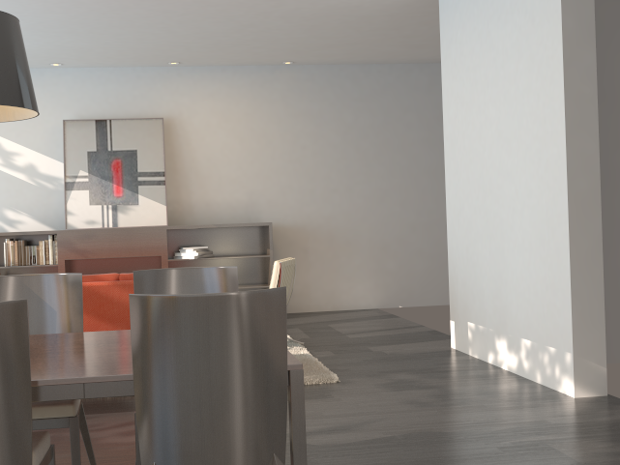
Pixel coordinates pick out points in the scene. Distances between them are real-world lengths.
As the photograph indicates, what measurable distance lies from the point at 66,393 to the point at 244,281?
26.3 feet

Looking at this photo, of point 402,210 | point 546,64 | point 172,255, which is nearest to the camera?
point 546,64

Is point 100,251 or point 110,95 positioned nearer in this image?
point 100,251

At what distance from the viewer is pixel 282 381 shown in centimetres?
261

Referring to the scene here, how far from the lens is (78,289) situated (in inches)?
150

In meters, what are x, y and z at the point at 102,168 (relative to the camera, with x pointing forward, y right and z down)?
(10.23, -2.50, -0.77)

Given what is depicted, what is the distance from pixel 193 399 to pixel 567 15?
3937 millimetres

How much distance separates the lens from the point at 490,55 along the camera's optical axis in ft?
21.3

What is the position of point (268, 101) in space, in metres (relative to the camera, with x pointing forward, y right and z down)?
(10.82, -0.53, -1.66)

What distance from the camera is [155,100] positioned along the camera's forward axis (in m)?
10.6

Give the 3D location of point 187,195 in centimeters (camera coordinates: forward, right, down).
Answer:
(1065, -153, -46)

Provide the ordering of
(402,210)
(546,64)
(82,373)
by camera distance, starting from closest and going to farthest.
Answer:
(82,373) < (546,64) < (402,210)

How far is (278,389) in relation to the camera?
8.51 feet

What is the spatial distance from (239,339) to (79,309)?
155 cm

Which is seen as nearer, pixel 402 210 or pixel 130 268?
pixel 130 268

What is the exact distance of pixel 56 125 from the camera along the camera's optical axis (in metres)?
10.4

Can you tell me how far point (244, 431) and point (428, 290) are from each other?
8855 mm

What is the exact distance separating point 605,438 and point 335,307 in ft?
21.9

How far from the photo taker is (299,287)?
1091 cm

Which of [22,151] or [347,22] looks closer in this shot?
[347,22]

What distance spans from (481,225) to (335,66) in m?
4.76

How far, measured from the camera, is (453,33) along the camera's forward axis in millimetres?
7264

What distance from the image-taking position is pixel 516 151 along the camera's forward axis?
6.12m
